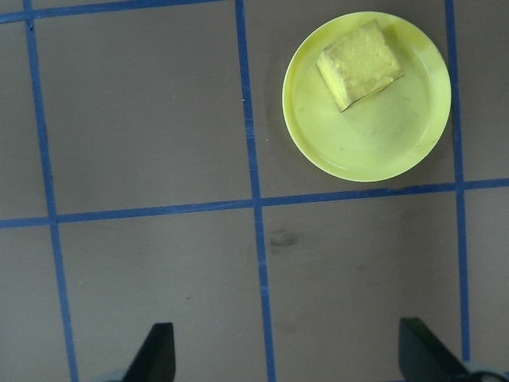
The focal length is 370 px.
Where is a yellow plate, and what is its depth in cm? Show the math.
Position in the image: (370, 142)
Endpoints: (282, 96), (450, 96)
Size in the image = 450 - 282 = 168 px
Real size ≈ 18.8 cm
Depth = focal length * real size / size in the image = 370 * 18.8 / 168 = 41.4 cm
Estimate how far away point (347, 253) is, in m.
0.44
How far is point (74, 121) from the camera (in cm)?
43.0
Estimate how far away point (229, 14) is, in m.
0.42
